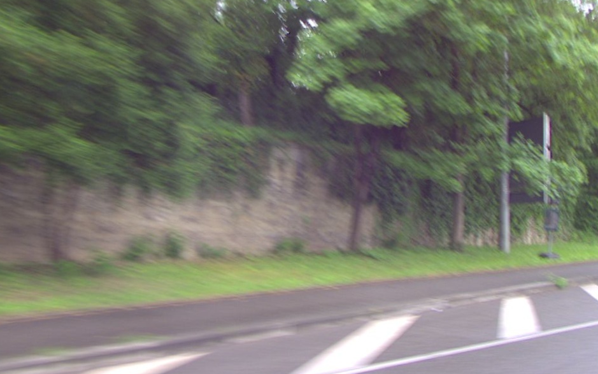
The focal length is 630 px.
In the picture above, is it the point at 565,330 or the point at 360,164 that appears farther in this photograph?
the point at 360,164

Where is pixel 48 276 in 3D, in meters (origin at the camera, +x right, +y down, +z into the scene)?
(-4.78, 1.63, 11.66)

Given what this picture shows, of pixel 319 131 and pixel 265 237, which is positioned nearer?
pixel 265 237

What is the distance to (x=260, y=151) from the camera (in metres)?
18.6

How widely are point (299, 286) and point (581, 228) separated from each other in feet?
98.1

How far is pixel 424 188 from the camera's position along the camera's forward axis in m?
25.6

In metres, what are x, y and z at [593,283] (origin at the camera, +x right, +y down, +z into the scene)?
(7.51, 2.41, 16.84)

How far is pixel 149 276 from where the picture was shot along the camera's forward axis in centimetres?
1245

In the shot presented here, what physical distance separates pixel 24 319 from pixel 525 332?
272 inches

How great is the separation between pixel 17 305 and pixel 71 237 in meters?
5.58

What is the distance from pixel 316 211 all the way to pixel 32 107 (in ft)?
36.4

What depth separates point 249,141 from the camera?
60.1ft

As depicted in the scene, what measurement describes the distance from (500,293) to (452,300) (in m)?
2.02

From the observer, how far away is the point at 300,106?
905 inches

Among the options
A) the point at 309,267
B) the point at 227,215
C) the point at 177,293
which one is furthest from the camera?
the point at 227,215

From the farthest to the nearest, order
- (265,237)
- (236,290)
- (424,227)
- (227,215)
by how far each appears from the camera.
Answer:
(424,227)
(265,237)
(227,215)
(236,290)

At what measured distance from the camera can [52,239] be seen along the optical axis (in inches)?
496

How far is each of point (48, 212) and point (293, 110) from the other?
1069 centimetres

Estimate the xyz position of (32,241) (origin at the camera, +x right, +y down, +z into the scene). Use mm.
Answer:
(-5876, 1138, 13433)

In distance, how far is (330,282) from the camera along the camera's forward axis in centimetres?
1342

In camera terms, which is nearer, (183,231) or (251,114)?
(183,231)

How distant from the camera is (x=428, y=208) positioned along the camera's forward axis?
84.1 ft

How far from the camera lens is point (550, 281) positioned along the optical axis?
51.2 feet
